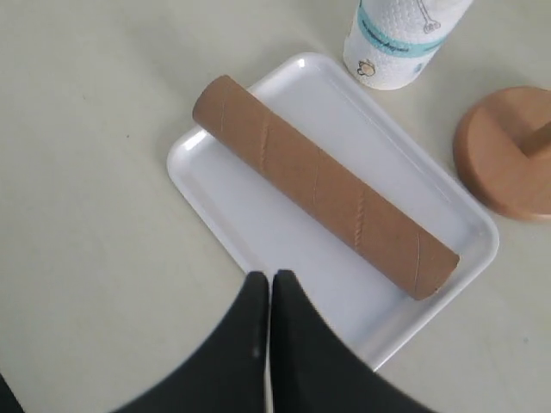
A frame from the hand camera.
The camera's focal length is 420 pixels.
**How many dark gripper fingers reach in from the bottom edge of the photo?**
Two

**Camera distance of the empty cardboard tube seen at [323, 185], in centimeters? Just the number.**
34

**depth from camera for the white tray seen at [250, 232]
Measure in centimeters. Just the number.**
38

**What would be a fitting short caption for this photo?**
Cardboard tube on a white tray

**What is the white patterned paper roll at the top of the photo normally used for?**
Wiping up spills

